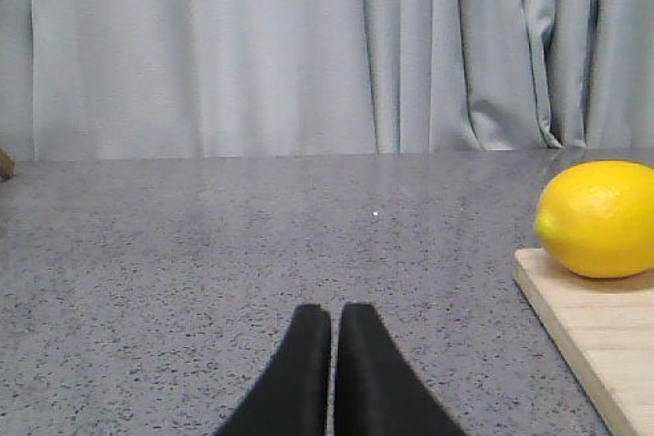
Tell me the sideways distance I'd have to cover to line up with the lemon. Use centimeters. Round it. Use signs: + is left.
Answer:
-15
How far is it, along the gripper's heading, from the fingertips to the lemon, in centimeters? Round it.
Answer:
21
